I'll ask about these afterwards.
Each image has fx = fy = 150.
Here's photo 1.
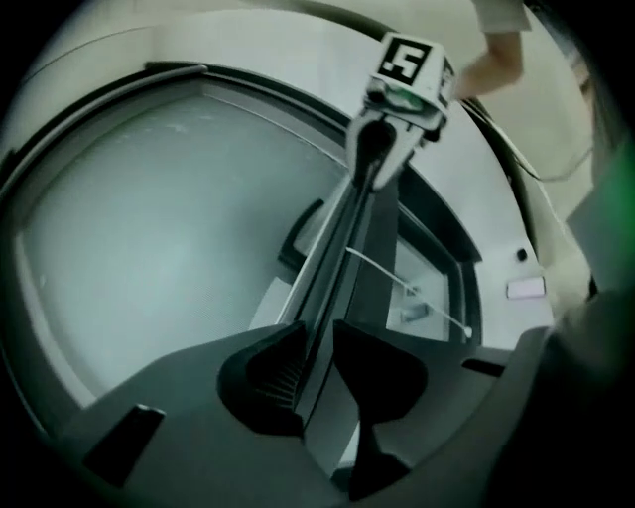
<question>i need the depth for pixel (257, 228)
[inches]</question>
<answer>8.7</answer>
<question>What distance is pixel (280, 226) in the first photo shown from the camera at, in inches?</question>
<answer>9.4</answer>
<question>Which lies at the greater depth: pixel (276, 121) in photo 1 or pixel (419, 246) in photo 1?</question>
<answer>pixel (419, 246) in photo 1</answer>
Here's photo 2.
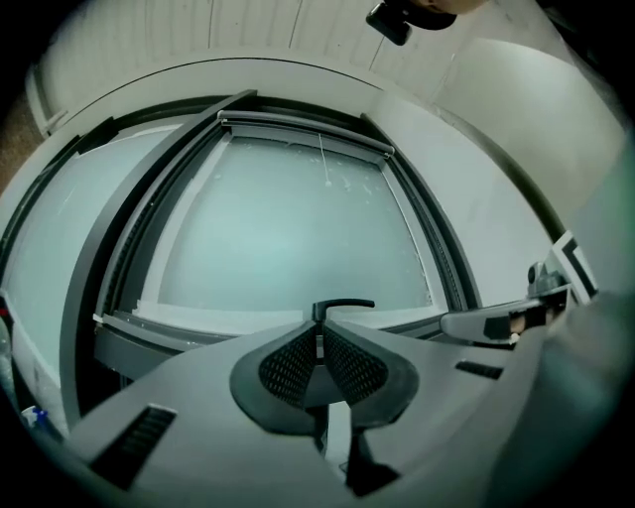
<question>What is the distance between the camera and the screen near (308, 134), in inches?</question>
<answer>21.0</answer>
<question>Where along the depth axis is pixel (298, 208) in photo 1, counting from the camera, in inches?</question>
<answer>10.7</answer>
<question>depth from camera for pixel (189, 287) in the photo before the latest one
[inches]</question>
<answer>5.9</answer>
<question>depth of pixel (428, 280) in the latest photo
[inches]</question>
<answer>15.8</answer>
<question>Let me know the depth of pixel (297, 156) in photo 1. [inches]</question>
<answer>13.3</answer>
